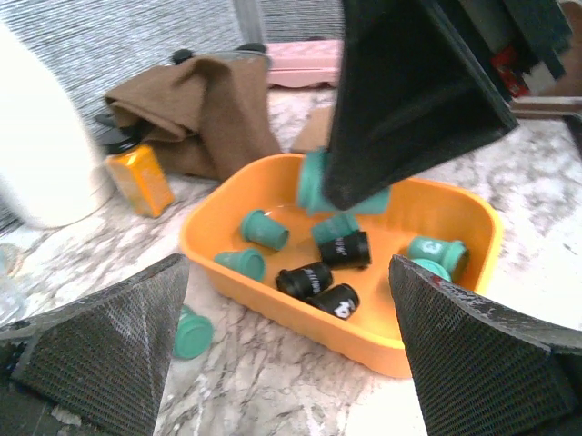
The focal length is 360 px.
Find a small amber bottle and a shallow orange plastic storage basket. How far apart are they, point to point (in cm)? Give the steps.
Small amber bottle: at (132, 163), depth ≈ 39.3 cm
Shallow orange plastic storage basket: at (425, 208), depth ≈ 32.1 cm
Gap in the image plane ≈ 30.2 cm
Depth gap = 39.3 - 32.1 = 7.2 cm
Distance = √(gap in the image plane² + depth gap²) = √(30.2² + 7.2²) = 31.0 cm
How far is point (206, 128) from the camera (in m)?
0.420
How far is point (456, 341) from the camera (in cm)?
9.0
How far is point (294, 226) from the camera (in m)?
0.384
